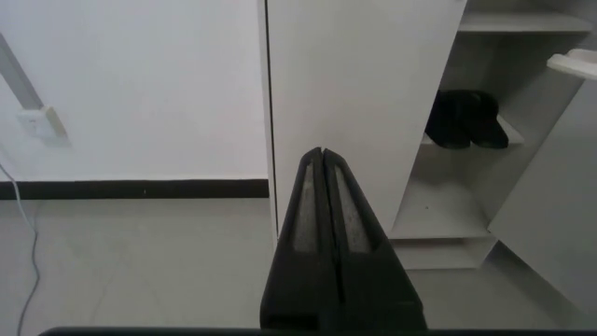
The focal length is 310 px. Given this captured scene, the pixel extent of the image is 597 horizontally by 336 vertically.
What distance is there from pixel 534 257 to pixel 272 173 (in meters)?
0.527

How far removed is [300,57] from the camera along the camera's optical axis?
1.271 ft

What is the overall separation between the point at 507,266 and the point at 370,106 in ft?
2.089

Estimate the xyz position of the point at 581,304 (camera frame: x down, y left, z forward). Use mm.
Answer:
(230, -493, 531)

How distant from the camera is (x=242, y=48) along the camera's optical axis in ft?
2.117

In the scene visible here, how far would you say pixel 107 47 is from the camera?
0.640 meters

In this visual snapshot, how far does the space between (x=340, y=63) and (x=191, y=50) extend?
391 millimetres

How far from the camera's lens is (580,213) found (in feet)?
1.623

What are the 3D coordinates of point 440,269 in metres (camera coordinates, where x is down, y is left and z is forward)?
(0.244, -0.361, 0.769)

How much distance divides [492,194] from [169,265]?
0.774 m

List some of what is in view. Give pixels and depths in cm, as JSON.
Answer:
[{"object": "bottom shelf", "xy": [448, 210], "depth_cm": 71.8}]

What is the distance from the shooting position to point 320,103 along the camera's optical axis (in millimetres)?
432

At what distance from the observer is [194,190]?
88.8cm

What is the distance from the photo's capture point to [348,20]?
14.33 inches

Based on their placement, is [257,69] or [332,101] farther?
[257,69]

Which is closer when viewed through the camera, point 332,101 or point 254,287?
point 332,101

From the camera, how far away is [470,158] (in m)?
0.759

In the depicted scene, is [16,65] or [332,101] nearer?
[332,101]
